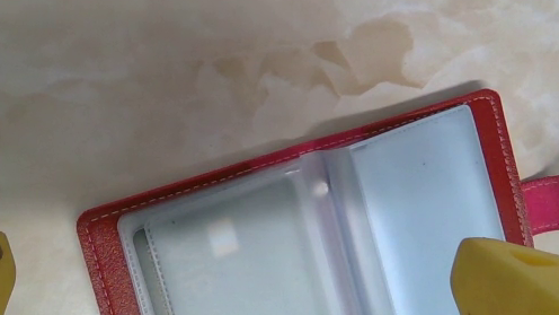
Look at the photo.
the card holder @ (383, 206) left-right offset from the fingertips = Right: 54 mm.
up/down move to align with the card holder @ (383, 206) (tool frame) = Down: 32 mm.
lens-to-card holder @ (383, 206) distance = 157 mm.
